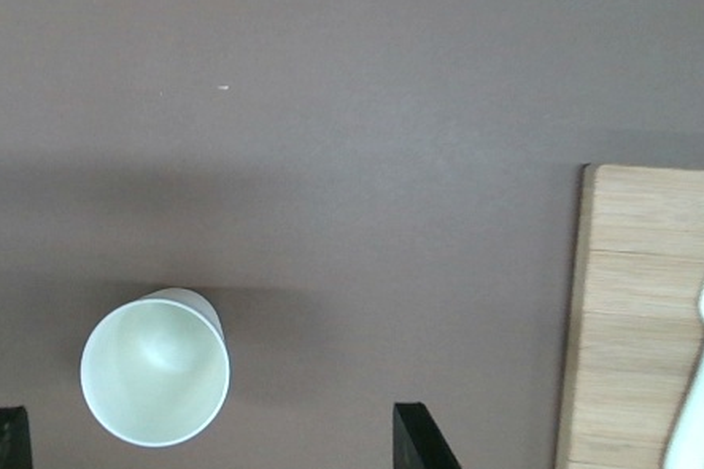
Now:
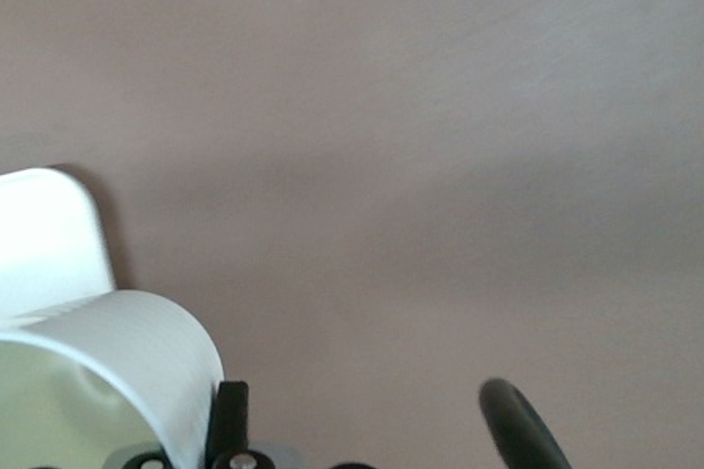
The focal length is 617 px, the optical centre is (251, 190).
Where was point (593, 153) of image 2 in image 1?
[38, 231]
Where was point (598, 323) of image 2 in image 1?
[8, 367]
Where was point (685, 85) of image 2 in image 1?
[115, 200]
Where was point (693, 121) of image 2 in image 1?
[114, 230]
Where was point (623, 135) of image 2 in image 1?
[63, 225]
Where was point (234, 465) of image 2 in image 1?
on the gripper
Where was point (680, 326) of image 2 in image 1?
[67, 386]
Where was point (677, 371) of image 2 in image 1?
[56, 421]
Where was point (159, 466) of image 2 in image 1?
on the gripper
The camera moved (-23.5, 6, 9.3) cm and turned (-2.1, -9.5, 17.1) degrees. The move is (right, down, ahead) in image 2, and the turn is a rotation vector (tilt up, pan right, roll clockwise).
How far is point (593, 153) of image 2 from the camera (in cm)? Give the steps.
Same point in image 1: (38, 231)
Lens distortion: small
Without the rotation = (38, 231) rotated by (2.1, 9.5, -17.1) degrees = (163, 251)
Shift in x = 163 - 593 = -430 px
Pixels from centre = 163 - 251 = -88 px
Depth = (focal length * move right - pixels from centre * move ahead) / shift = (617 * (-23.5) - (-88) * 9.3) / (-430) = (-14499.5 - (-818.4)) / (-430) = -13681.1 / (-430) = 31.8 cm
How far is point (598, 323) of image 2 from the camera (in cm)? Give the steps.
Same point in image 1: (8, 367)
Lens distortion: small
Without the rotation = (8, 367) rotated by (2.1, 9.5, -17.1) degrees = (175, 382)
Shift in x = 175 - 598 = -423 px
Pixels from centre = 175 - 251 = -76 px
Depth = (focal length * move right - pixels from centre * move ahead) / shift = (617 * (-23.5) - (-76) * 9.3) / (-423) = (-14499.5 - (-706.8)) / (-423) = -13792.7 / (-423) = 32.6 cm
